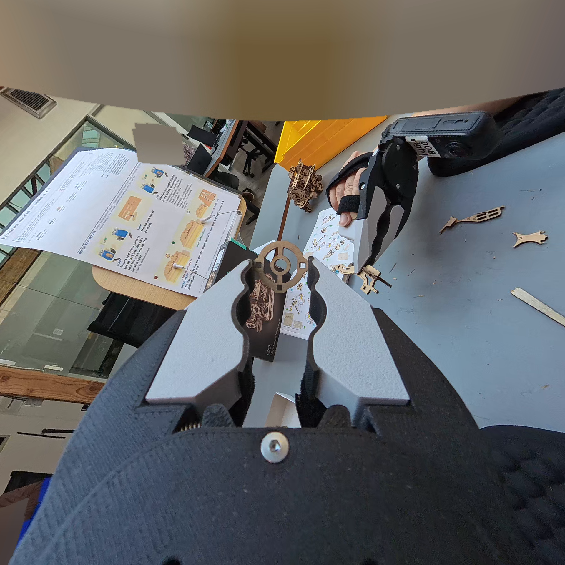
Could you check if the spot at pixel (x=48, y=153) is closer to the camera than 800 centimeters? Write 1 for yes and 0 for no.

1

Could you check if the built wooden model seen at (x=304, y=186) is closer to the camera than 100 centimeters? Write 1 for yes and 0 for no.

1

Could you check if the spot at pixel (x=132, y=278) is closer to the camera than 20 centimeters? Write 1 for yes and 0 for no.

0

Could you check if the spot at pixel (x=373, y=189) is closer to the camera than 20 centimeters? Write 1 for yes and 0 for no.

0

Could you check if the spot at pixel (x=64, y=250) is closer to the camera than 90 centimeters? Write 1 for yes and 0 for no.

1

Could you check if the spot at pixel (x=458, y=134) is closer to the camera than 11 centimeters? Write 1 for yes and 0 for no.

0

